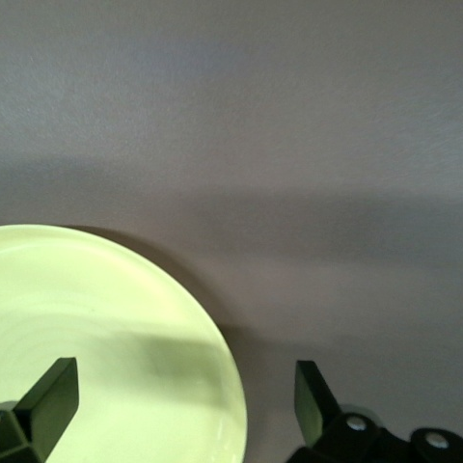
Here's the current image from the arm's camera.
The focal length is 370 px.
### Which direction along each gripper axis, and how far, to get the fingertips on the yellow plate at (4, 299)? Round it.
9 cm to the left; 3 cm up; 2 cm forward

